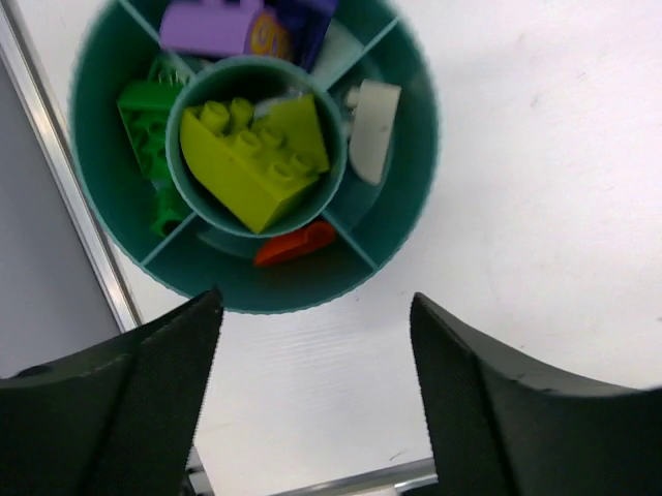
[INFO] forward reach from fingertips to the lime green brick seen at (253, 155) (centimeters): 3.8
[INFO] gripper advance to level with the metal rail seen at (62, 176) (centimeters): 12.6
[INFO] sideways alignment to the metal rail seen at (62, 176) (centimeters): left 17.5
